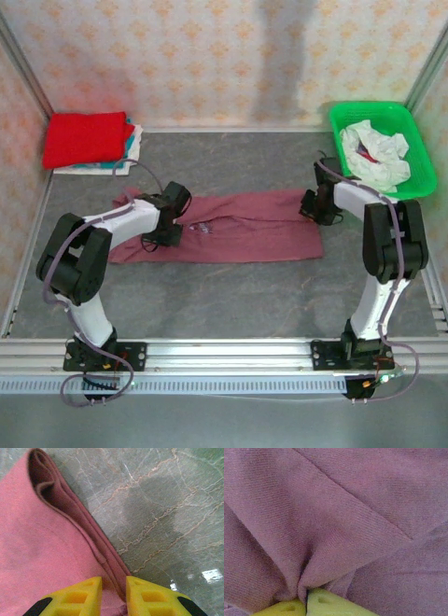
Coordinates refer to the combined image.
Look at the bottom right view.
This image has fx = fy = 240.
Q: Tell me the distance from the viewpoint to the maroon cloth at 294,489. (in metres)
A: Estimated at 0.082m.
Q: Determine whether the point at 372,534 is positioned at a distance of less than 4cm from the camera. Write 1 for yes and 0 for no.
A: 0
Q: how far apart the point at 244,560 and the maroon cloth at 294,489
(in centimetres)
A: That's roughly 3.2cm.
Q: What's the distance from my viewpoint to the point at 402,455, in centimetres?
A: 8.2cm from the camera.
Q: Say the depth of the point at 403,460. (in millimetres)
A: Looks like 82mm.
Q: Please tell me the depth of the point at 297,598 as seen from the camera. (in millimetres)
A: 86mm, roughly.
